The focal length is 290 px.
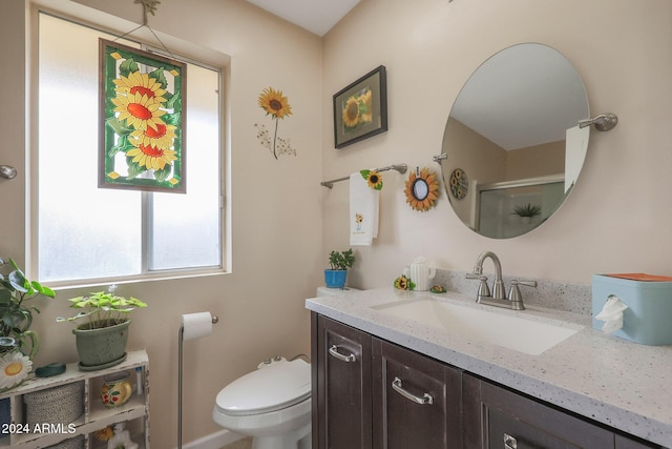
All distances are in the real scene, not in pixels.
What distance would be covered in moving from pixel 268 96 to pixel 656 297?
1903 millimetres

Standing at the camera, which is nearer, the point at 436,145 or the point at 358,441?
the point at 358,441

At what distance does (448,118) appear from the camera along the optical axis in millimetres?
1250

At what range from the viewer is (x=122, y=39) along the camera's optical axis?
1.49 meters

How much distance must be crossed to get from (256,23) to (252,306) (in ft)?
5.67

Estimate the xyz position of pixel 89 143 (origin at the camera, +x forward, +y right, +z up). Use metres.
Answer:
(1.39, -1.20, 0.39)

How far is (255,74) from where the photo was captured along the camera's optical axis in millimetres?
1765

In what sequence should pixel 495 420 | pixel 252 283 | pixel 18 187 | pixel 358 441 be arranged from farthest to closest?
pixel 252 283 > pixel 18 187 > pixel 358 441 > pixel 495 420

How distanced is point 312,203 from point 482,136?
115 cm

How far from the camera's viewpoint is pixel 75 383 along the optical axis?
1.15 meters

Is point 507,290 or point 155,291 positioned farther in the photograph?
point 155,291

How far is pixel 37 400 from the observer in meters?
1.07

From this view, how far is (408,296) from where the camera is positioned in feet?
3.94

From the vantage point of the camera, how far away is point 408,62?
1.44m

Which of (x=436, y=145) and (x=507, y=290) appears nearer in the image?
(x=507, y=290)

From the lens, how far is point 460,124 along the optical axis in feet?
4.00

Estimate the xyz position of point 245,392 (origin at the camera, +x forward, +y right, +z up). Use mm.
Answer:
(1272, -403, -746)

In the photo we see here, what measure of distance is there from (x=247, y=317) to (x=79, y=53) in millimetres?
1586

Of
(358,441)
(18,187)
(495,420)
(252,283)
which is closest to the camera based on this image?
(495,420)

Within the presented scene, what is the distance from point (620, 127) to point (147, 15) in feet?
6.63

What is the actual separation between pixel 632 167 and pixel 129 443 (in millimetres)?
2102

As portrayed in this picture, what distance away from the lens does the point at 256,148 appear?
5.78 ft

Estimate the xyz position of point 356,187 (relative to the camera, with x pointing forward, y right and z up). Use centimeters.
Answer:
(160, 11, 21)
